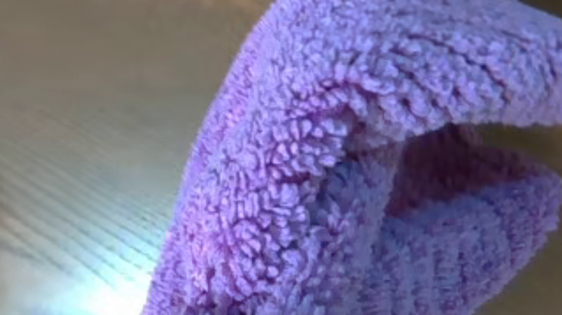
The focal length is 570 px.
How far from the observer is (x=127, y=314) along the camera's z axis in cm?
33.1

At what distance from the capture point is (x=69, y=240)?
1.119ft

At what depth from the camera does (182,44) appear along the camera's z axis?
1.106ft

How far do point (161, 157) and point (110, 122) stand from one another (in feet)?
0.131

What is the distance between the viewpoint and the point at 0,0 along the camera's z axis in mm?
360

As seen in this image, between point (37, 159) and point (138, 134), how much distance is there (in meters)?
0.070

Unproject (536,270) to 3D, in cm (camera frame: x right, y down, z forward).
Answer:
(12.8, 5.7, 29.8)

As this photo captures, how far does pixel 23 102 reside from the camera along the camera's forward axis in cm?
35.3

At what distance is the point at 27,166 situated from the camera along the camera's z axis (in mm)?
349

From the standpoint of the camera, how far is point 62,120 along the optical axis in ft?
1.138

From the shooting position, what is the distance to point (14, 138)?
35.2cm

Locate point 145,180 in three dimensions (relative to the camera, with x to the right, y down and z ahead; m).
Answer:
(-0.081, 0.014, 0.336)

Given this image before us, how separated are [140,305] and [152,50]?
15.3cm

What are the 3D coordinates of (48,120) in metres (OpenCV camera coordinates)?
(-0.146, -0.023, 0.349)

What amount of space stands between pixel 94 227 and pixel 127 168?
0.043 m

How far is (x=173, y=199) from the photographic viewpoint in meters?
0.331

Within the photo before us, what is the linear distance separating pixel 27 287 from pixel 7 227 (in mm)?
40

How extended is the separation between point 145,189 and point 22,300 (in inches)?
4.34
